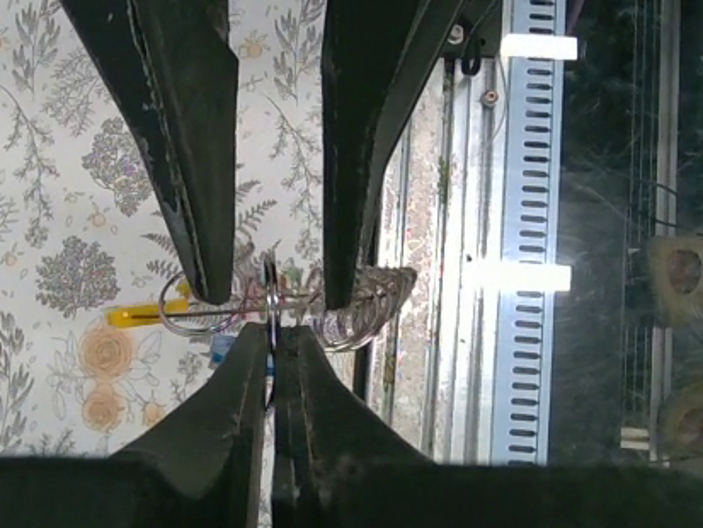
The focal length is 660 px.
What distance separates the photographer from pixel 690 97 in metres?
0.52

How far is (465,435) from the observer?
0.48 metres

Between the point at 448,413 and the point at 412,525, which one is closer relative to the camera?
the point at 412,525

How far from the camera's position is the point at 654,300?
1.639 feet

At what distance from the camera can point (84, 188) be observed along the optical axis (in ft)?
1.56

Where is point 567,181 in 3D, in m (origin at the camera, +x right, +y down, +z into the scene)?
(0.158, -0.061, 0.503)

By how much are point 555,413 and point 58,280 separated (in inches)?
14.67

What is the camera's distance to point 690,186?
20.07 inches

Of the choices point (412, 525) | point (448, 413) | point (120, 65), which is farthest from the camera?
point (448, 413)

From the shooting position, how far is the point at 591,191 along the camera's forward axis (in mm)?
504

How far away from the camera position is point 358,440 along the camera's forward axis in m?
0.08

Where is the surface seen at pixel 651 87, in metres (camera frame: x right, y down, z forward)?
(0.223, -0.132, 0.515)

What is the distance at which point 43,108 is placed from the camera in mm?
480

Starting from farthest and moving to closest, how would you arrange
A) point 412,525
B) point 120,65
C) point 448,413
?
point 448,413 > point 120,65 > point 412,525

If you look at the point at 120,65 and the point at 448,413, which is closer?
the point at 120,65

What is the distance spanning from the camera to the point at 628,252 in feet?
1.65

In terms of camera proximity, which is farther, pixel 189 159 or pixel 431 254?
pixel 431 254

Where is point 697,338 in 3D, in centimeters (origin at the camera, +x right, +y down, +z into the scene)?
(24.7, 5.3, 49.9)

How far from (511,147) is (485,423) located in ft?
0.66

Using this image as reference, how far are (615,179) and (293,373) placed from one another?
0.46m

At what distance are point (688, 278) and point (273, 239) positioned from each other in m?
0.30

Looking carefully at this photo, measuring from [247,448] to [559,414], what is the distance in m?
0.45

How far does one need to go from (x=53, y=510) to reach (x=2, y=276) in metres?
0.50
